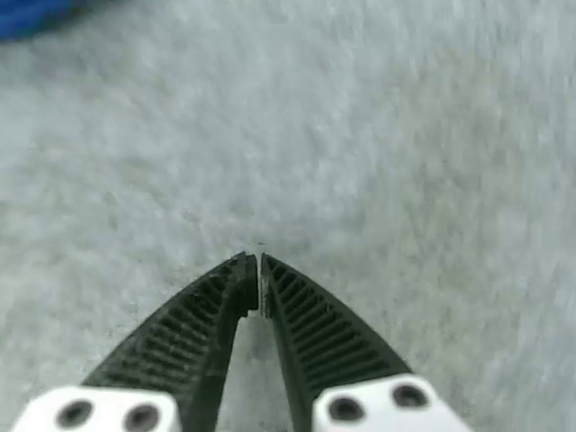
> Need depth of point (449, 156) from the camera. In inches, please.
6.1 in
> Quick one: depth of point (177, 30) (inches)?
5.5 in
> Where along the depth axis is point (76, 347), counting from the camera (inches)?
5.0 in
